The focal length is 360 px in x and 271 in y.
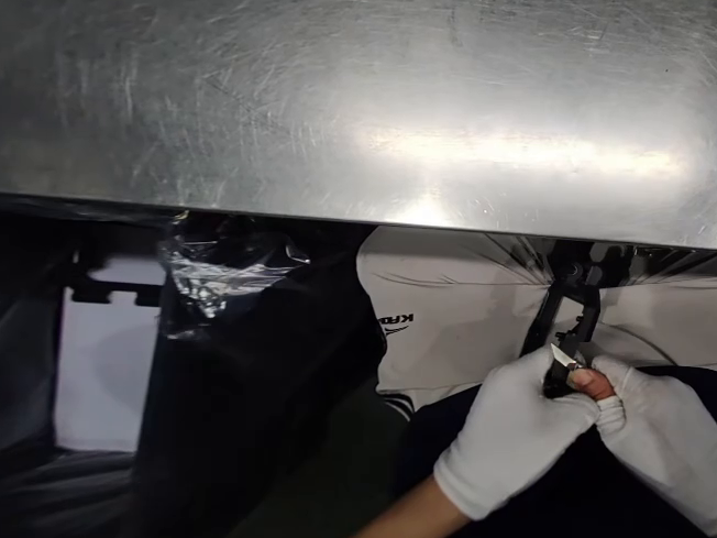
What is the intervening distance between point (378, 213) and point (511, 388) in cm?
16.7

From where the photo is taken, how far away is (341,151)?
0.23m

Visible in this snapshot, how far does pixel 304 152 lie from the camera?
24.1cm

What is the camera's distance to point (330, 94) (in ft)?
0.75

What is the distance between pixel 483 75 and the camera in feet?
0.63

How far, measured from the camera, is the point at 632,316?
11.55 inches

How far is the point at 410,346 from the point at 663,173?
11.82 inches

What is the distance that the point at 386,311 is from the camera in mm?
400

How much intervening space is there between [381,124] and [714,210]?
20.1 cm

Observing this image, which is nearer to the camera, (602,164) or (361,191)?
(602,164)

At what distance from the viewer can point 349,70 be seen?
0.22 meters

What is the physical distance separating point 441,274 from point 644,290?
0.20 metres

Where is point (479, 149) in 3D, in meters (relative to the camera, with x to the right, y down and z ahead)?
(0.053, -0.086, 0.199)

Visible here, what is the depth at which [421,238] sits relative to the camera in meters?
0.36

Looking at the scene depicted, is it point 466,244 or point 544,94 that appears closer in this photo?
point 544,94

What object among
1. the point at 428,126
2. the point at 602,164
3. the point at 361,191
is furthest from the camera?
the point at 361,191

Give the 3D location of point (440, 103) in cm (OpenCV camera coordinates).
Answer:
(3.3, -11.8, 20.5)

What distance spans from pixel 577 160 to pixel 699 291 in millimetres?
232

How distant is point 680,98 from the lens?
142 mm

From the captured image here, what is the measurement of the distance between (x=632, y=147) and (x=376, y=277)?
278 mm

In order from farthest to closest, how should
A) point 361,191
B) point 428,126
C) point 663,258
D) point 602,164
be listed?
point 663,258, point 361,191, point 428,126, point 602,164

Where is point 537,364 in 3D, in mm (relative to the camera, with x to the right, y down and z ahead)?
(107, 94, 248)

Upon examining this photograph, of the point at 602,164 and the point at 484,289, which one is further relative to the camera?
the point at 484,289
